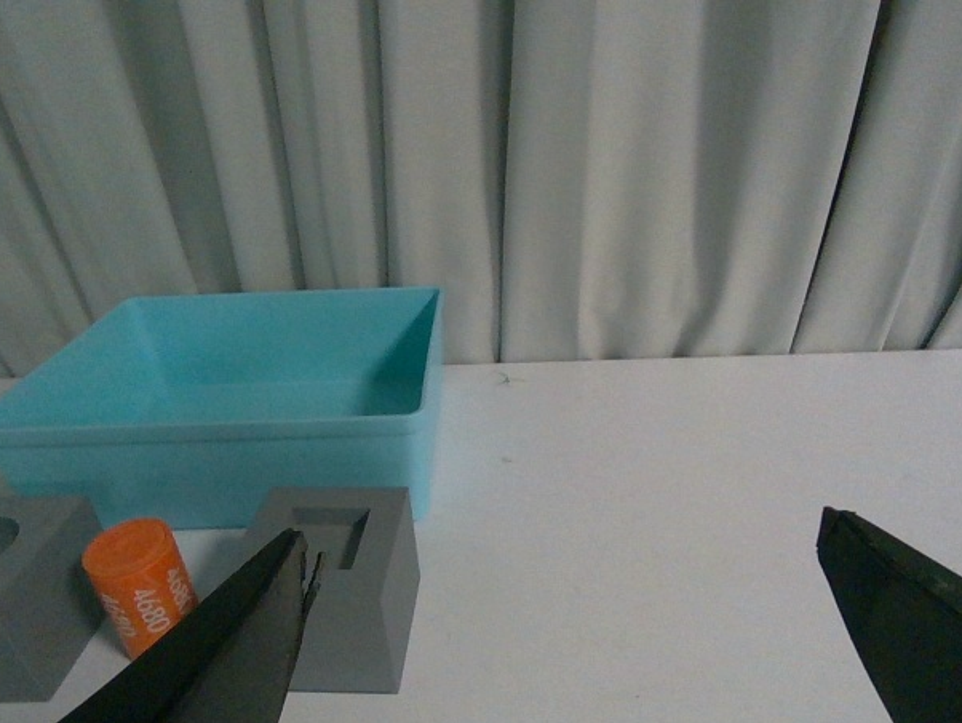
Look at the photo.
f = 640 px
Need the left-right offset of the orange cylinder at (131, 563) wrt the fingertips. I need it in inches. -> left 8.0 inches
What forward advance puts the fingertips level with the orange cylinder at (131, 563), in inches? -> around 7.0 inches
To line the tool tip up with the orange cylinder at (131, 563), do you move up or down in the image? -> down
